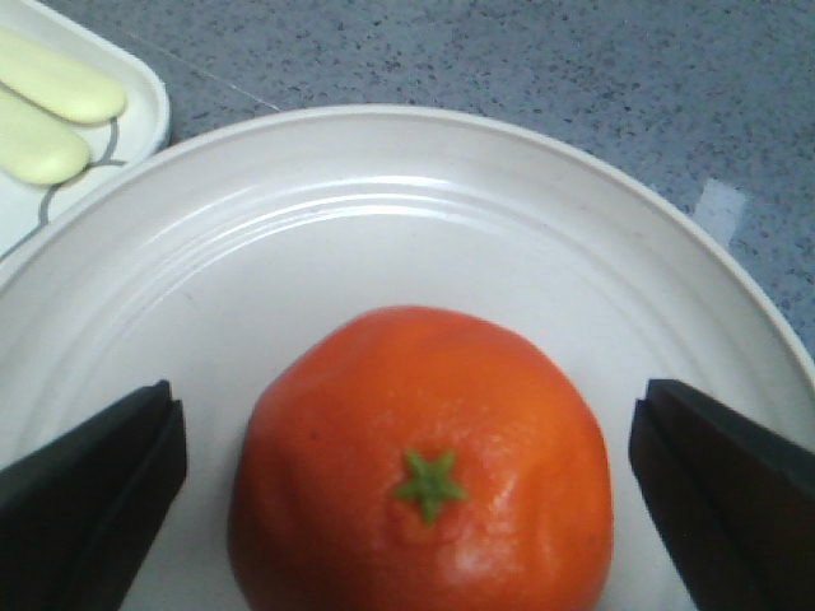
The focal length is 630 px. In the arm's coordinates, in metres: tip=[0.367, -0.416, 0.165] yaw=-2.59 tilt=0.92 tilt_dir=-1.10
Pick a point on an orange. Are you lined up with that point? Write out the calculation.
Orange: at (423, 471)
Spot straight below the gripper: (406, 458)
Error right in the picture: about 0.000 m
Error up in the picture: about -0.008 m
Picture right, in the arm's axes = (cos(yaw), sin(yaw)) = (cos(-2.59), sin(-2.59)) = (-0.852, -0.524)
Picture up, in the arm's axes = (-sin(yaw), cos(yaw)) = (0.524, -0.852)
Move = error right * picture right + error up * picture up = 0.000 * (-0.852, -0.524) + (-0.008) * (0.524, -0.852) = (-0.004, 0.007) m
Goal = tip + move = (0.367, -0.416) + (-0.004, 0.007) = (0.363, -0.409) m
Length of the move = sqrt((-0.004)^2 + 0.007^2) = 0.008 m
Lined up (within 0.02 m)? 0.008 < 0.02, so yes
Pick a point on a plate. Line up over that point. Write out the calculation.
Plate: at (205, 266)
Spot straight below the gripper: (406, 458)
Error right in the picture: about -0.050 m
Error up in the picture: about 0.056 m
Picture right, in the arm's axes = (cos(yaw), sin(yaw)) = (cos(-2.59), sin(-2.59)) = (-0.852, -0.524)
Picture up, in the arm's axes = (-sin(yaw), cos(yaw)) = (0.524, -0.852)
Move = error right * picture right + error up * picture up = -0.050 * (-0.852, -0.524) + 0.056 * (0.524, -0.852) = (0.072, -0.022) m
Goal = tip + move = (0.367, -0.416) + (0.072, -0.022) = (0.439, -0.438) m
Length of the move = sqrt(0.072^2 + (-0.022)^2) = 0.075 m
Lined up already (within 0.02 m)? 0.075 >= 0.02, so no
